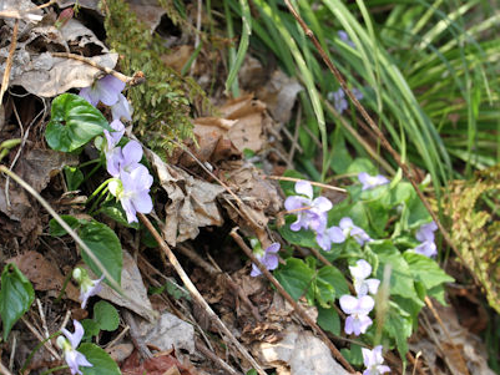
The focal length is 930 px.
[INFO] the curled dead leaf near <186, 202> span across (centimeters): 2.5
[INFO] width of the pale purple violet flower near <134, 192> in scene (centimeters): 2.0
